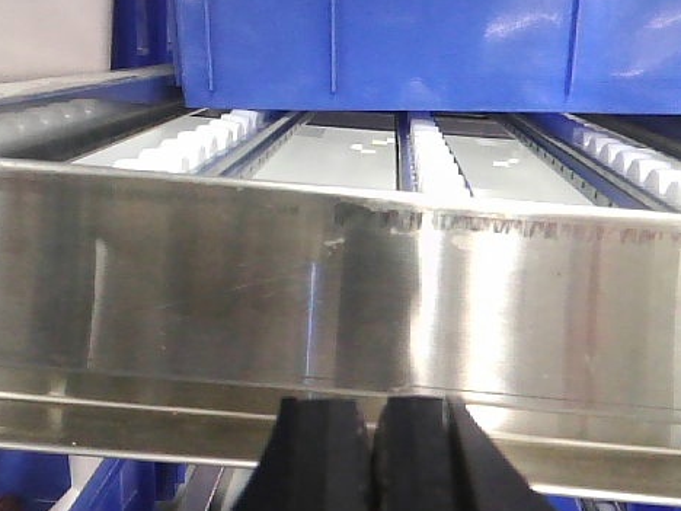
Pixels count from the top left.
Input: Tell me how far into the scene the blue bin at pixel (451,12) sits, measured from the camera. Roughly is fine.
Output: 547 mm from the camera.
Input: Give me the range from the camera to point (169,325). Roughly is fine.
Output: About 225 mm from the camera.
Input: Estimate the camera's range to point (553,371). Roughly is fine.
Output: The depth is 222 mm.
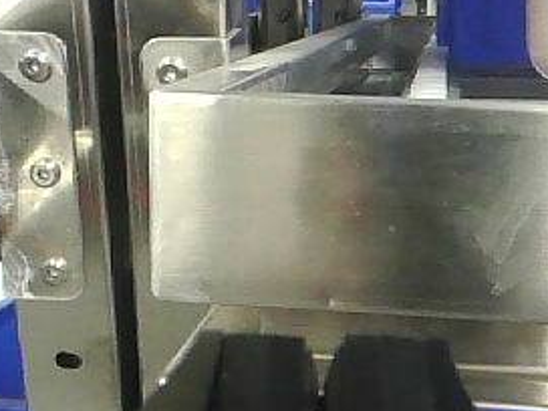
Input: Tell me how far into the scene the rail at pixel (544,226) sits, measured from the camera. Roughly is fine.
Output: 300 mm from the camera.
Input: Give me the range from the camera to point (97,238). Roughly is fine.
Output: About 463 mm from the camera.
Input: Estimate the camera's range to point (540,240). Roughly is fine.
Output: The depth is 301 mm.
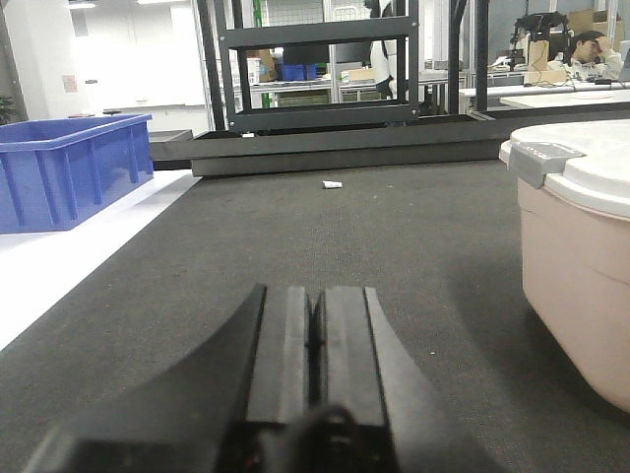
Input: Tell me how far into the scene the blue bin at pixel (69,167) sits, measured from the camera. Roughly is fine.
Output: 812 mm from the camera.
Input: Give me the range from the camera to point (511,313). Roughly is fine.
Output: About 423 mm from the camera.
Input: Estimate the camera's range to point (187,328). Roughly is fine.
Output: The depth is 453 mm.
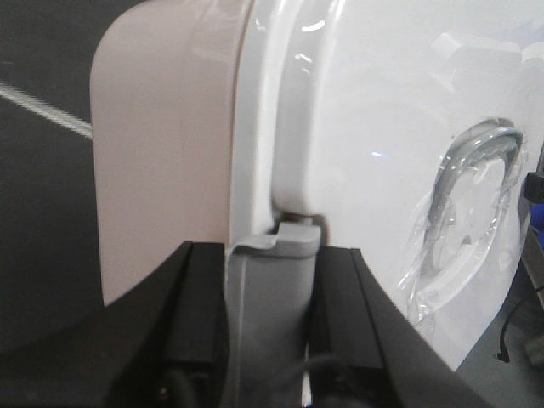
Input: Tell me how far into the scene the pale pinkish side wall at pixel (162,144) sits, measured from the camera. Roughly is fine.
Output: 134 mm from the camera.
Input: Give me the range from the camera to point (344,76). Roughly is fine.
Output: About 110 mm from the camera.
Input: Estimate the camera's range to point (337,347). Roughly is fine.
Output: The depth is 78 mm.
